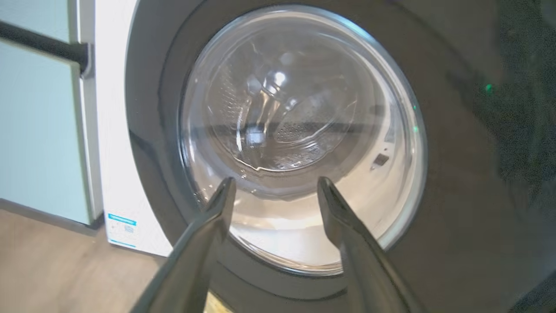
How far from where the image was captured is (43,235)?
534 millimetres

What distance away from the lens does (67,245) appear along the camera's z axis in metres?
0.535
